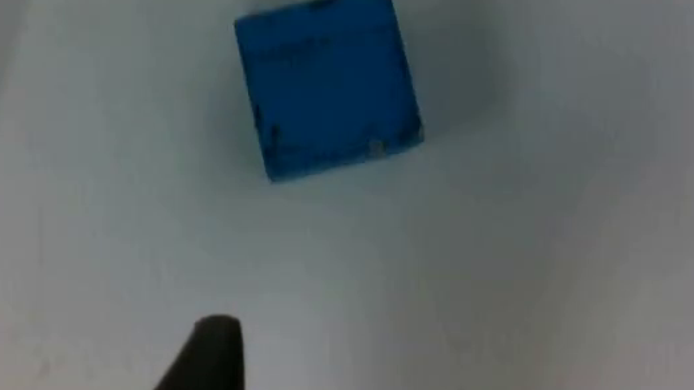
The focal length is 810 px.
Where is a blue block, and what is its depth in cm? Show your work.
Location: (328, 94)
Endpoints: (309, 1), (348, 164)
Apparent size = sqrt((348 - 309)^2 + (164 - 1)^2) = 168 px
Real size ≈ 5.3 cm
Depth = focal length * real size / apparent size = 810 * 5.3 / 168 = 25.6 cm
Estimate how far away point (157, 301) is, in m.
0.293
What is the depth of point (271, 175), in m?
0.262
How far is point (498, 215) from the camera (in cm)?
29.5
